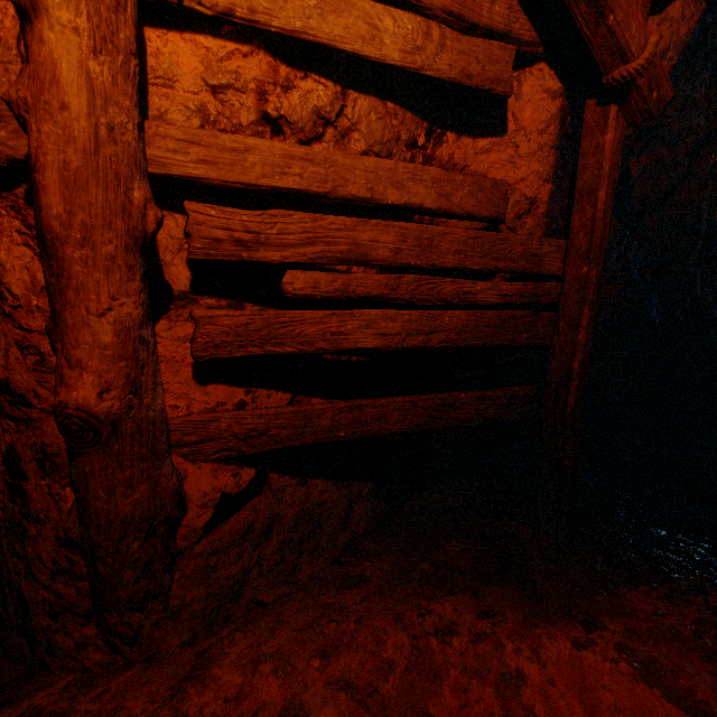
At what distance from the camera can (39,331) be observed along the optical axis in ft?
5.27

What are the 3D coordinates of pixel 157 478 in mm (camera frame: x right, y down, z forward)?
(-870, 521, 1552)

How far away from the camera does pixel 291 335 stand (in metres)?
1.91

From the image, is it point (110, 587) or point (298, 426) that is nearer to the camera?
point (110, 587)

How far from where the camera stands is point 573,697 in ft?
4.68

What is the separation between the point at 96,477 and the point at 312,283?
4.13 feet

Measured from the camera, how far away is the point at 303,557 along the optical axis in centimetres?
223

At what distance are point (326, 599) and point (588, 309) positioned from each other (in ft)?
7.57

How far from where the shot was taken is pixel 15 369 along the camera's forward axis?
1.63 metres

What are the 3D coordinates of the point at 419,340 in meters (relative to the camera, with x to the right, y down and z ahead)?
(0.37, -0.11, 2.18)

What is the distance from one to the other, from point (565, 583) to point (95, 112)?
10.2 feet

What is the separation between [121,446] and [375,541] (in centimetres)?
177

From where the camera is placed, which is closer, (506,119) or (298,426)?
(298,426)

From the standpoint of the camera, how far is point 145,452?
1.48m

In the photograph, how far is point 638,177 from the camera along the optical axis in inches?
116

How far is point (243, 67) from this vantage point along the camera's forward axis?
1.73 m

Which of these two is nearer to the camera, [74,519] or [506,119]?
[74,519]

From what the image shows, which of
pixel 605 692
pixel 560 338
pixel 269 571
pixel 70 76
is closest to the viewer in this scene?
pixel 70 76

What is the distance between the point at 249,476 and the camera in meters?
2.02

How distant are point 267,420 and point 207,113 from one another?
1.56m

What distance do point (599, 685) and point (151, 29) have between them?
3.37 metres

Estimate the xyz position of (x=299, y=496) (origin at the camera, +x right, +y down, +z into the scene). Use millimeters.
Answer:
(-375, 882, 2285)

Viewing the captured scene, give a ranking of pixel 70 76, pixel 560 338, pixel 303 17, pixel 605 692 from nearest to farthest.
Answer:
pixel 70 76, pixel 605 692, pixel 303 17, pixel 560 338
